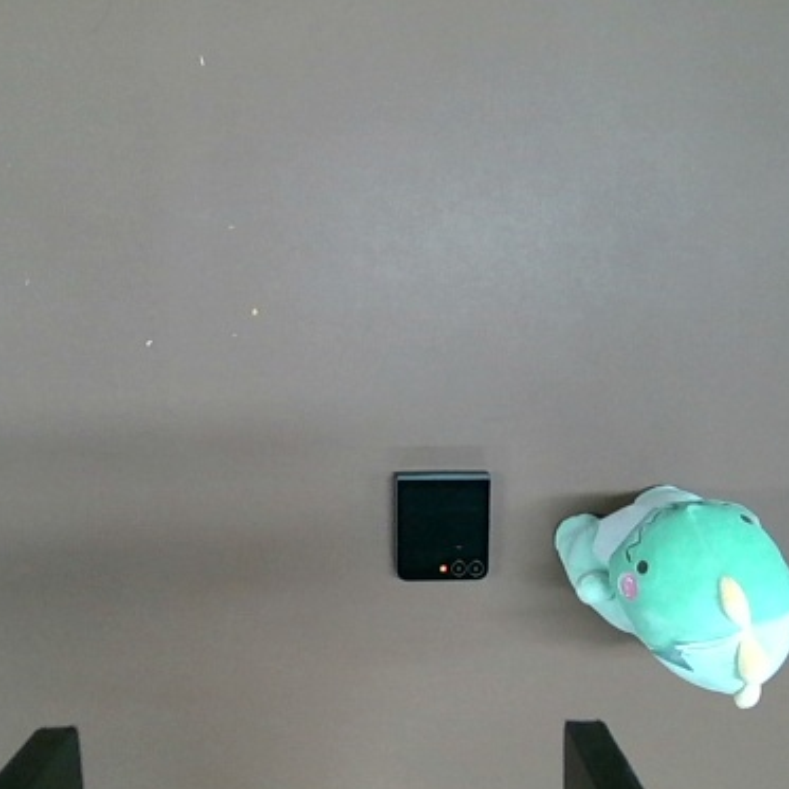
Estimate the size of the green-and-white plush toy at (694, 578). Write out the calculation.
Physical span ≈ 14.5 cm
Edges: (614, 515), (788, 652)
Apparent span = √((788 - 614)² + (652 - 515)²) = 221 px
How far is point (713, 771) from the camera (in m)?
0.669
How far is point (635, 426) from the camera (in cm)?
62.2
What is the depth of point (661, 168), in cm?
59.3
